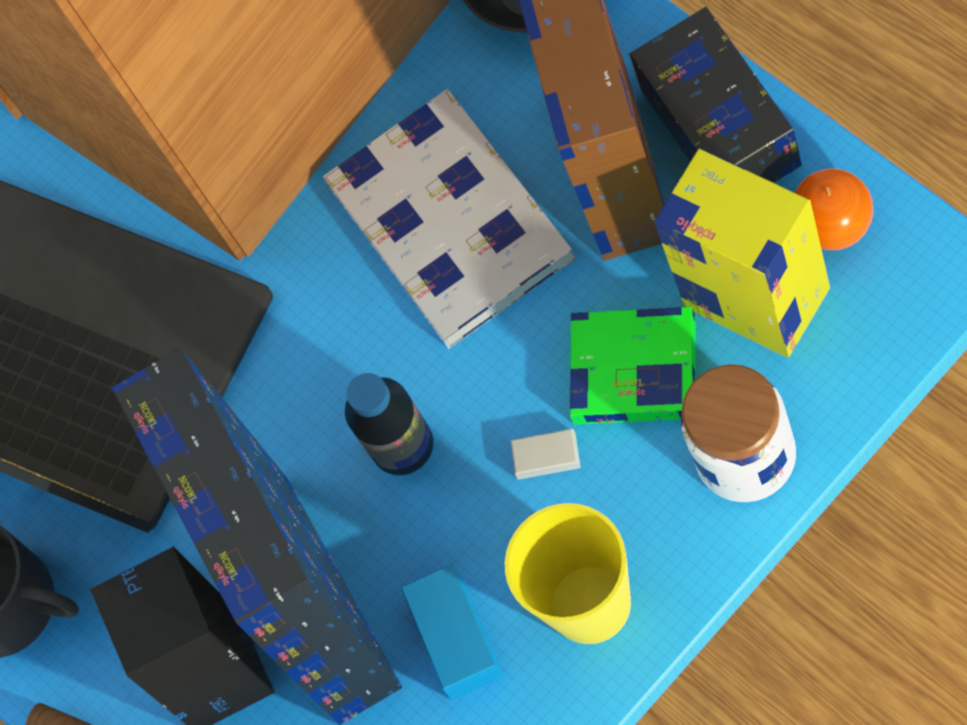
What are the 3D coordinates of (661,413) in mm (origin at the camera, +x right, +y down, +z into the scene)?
(135, 39, 2226)

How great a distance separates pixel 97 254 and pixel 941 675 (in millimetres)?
968

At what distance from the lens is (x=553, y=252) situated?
7.504ft

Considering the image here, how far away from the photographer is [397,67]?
7.844ft

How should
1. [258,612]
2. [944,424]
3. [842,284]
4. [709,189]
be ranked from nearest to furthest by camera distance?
[258,612]
[709,189]
[842,284]
[944,424]

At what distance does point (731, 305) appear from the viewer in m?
2.19

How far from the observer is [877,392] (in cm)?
221.5

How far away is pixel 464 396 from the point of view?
89.75 inches

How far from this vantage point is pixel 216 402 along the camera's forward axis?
2.05 m

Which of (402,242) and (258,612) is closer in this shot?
(258,612)

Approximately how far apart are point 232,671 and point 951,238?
2.086 feet

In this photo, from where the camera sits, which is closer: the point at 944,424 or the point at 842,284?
the point at 842,284

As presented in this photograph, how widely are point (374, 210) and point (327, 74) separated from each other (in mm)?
115

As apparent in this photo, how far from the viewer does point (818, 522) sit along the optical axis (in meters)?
2.92

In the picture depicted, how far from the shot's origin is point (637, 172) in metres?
2.17

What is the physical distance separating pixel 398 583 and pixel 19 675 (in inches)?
11.96

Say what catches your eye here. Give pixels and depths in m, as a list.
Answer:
- box (631, 364): 2.238 m

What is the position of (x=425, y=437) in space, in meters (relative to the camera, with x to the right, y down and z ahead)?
(-0.044, 0.057, 2.244)
